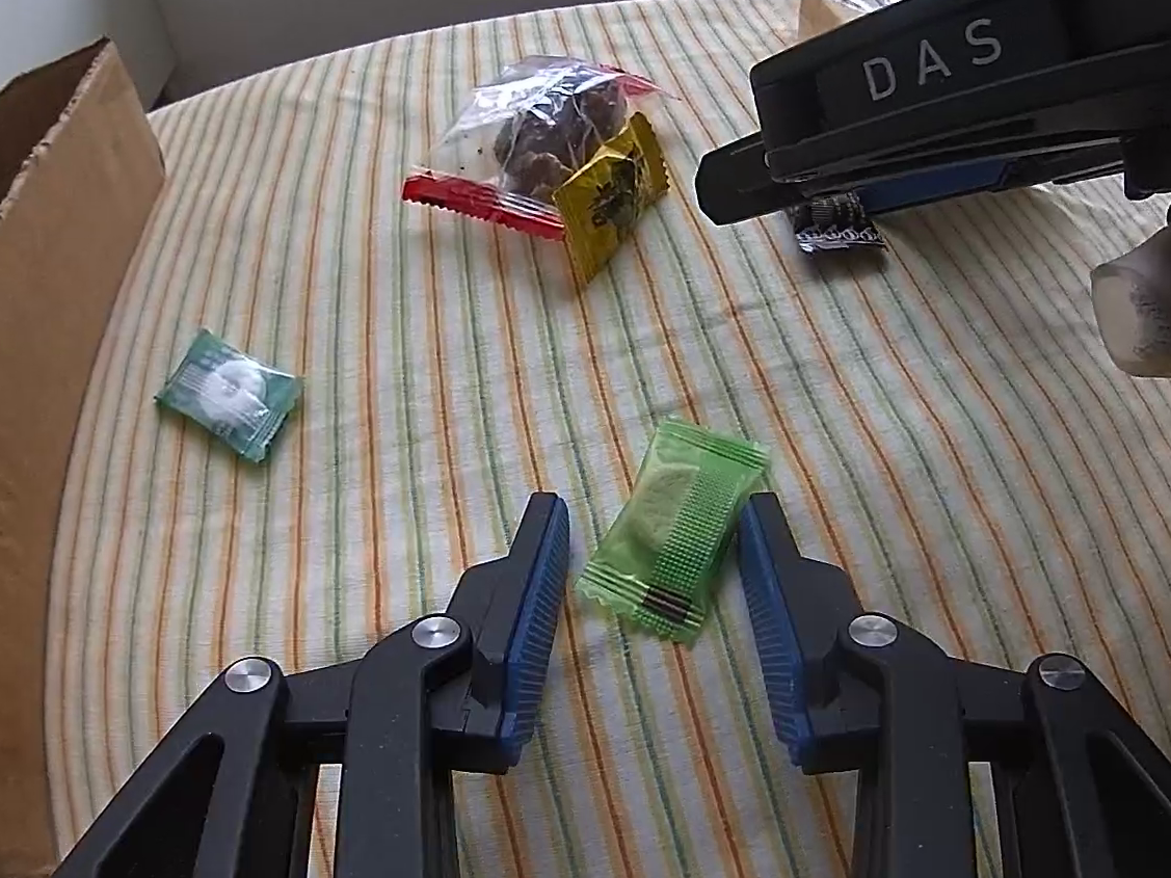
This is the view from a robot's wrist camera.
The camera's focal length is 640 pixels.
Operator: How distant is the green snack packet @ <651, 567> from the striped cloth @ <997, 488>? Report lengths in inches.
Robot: 3.3 inches.
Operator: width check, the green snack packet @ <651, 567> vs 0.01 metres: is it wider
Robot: Yes.
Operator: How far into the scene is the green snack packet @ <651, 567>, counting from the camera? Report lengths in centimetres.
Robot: 11.7 centimetres.
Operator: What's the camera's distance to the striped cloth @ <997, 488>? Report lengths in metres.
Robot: 0.132 metres.
